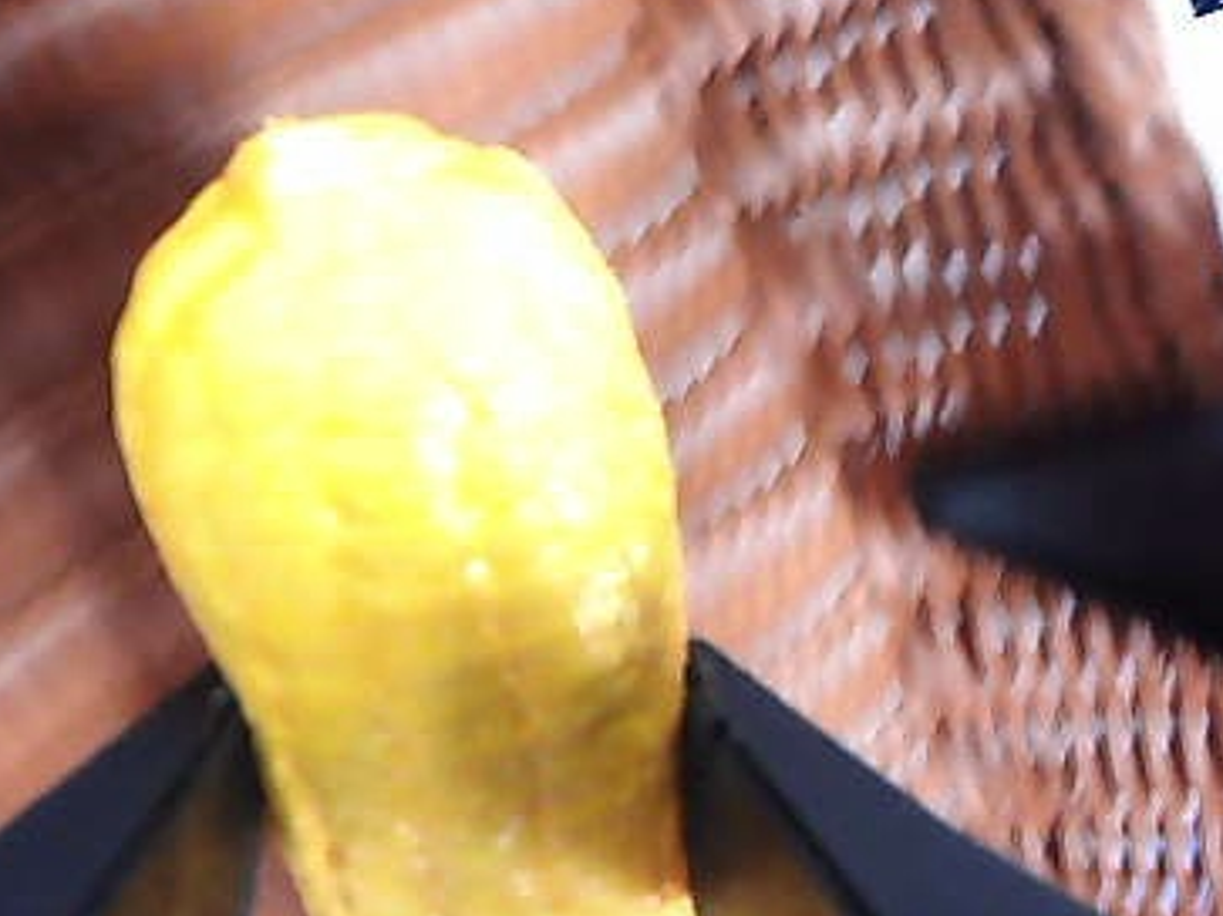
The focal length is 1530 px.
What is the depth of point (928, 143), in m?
0.212
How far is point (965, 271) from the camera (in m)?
0.214
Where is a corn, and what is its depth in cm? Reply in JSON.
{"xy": [429, 591], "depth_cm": 14.0}
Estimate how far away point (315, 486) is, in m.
0.136
